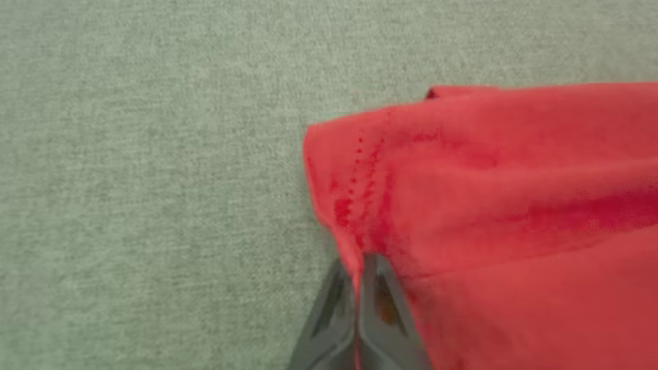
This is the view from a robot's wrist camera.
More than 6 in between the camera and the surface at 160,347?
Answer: Nope.
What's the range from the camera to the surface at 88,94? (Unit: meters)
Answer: Approx. 0.131 m.
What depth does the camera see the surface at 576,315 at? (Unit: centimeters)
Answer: Approx. 9.5 cm.
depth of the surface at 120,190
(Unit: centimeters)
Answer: Approx. 11.3 cm.
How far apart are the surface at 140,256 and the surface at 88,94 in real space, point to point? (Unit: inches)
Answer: Approx. 2.2 in.
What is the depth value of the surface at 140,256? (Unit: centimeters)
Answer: Approx. 10.3 cm.
